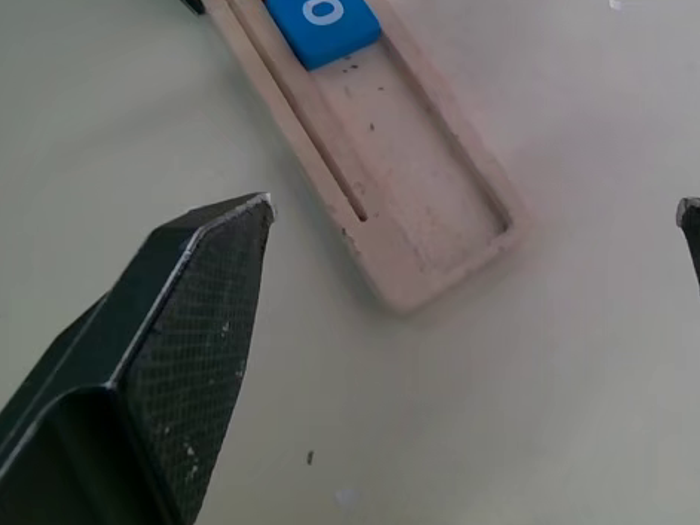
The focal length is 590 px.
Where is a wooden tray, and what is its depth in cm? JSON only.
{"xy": [425, 205], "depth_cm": 19.2}
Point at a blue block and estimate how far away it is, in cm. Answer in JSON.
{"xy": [323, 15], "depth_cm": 20.5}
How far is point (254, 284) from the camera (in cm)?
9.2
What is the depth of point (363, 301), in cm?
17.7
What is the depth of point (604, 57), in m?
0.23
